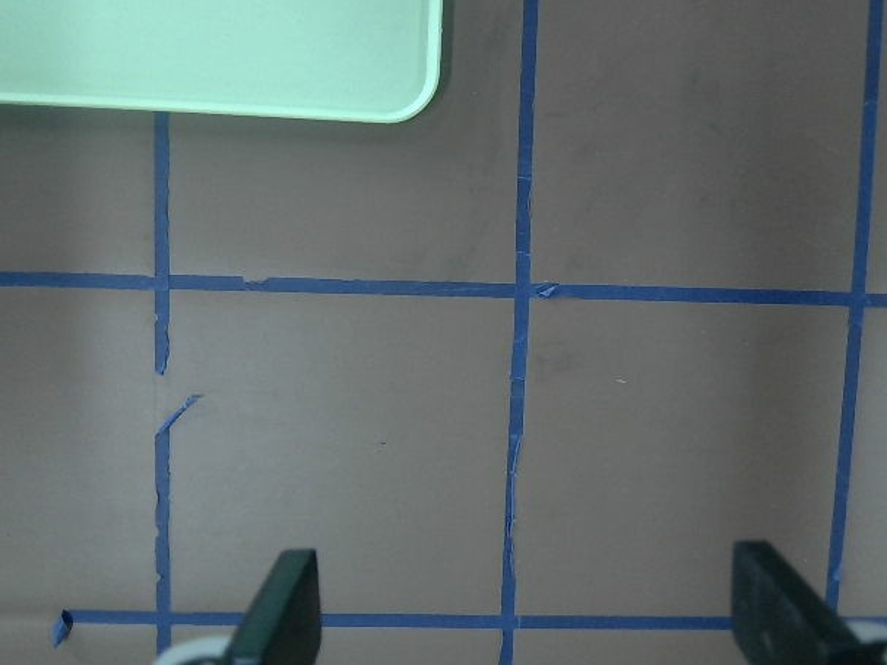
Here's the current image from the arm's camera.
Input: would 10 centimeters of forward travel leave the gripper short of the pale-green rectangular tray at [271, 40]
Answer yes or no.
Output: yes
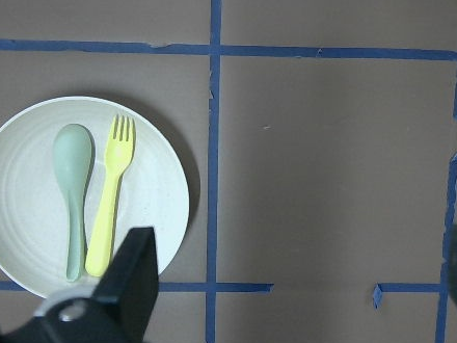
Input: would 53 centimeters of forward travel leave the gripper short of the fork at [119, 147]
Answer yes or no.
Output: no
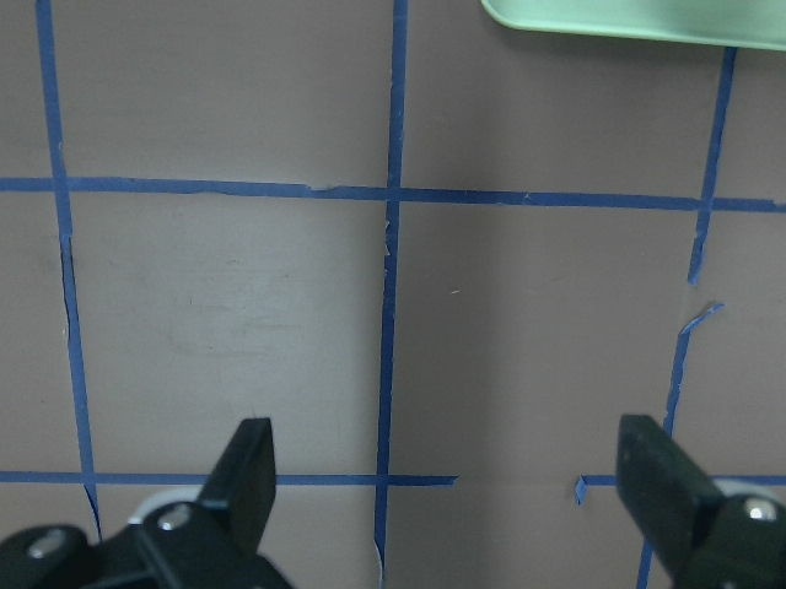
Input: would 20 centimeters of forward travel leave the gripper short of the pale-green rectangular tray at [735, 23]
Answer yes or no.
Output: yes
